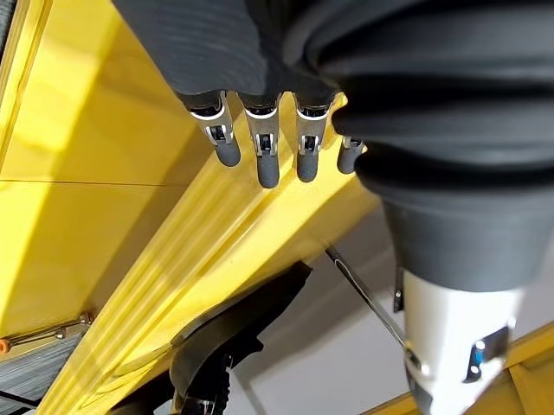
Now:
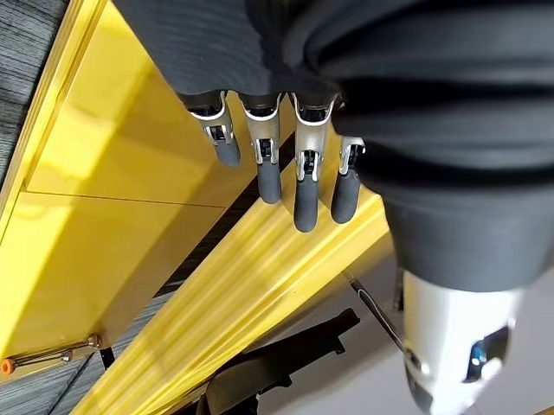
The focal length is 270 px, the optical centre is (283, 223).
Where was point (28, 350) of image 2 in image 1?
[22, 330]
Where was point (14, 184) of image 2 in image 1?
out of view
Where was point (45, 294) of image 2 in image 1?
[31, 276]
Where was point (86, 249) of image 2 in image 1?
[65, 232]
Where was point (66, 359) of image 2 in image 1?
[60, 336]
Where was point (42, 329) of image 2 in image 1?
[33, 310]
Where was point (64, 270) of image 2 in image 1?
[46, 253]
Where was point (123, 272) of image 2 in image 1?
[105, 253]
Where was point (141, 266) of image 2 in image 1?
[123, 247]
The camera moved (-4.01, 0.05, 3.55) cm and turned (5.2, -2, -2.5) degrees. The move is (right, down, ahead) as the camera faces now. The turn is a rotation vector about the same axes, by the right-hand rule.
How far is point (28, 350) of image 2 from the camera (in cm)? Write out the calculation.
Match in image 1: (22, 330)
Lens distortion: small
Without the rotation = (22, 330) rotated by (-5.2, 2, 2.5) degrees = (25, 344)
Parallax in y = 344 - 350 = -6 px, too small to triangulate
Depth: about 62.5 cm
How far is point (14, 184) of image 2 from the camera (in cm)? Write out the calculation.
Match in image 1: out of view, so can't triangulate
Depth: about 35.0 cm
